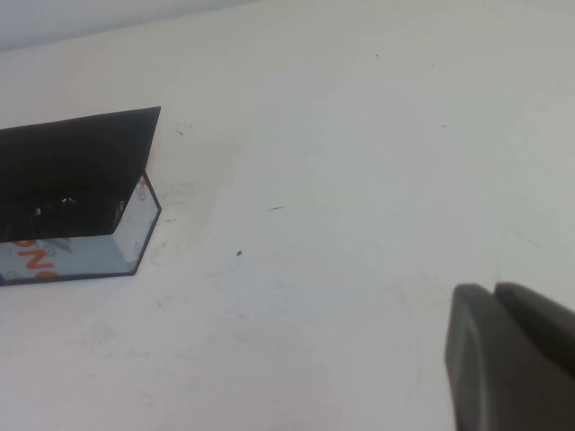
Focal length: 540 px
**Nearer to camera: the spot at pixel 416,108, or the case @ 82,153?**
case @ 82,153

